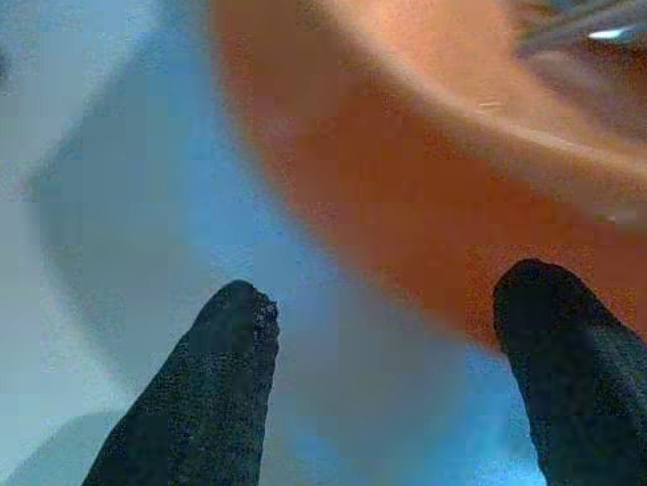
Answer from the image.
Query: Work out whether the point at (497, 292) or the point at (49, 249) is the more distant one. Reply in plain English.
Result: The point at (49, 249) is further.
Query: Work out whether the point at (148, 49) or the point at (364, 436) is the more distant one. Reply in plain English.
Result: The point at (148, 49) is further.
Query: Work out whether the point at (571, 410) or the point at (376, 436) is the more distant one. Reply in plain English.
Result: The point at (376, 436) is further.
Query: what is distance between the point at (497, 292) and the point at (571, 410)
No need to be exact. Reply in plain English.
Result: roughly 3 cm
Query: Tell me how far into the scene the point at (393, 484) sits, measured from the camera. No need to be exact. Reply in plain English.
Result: Approximately 12 cm.
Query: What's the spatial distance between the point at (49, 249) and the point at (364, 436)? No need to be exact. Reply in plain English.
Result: My estimate is 10 cm.
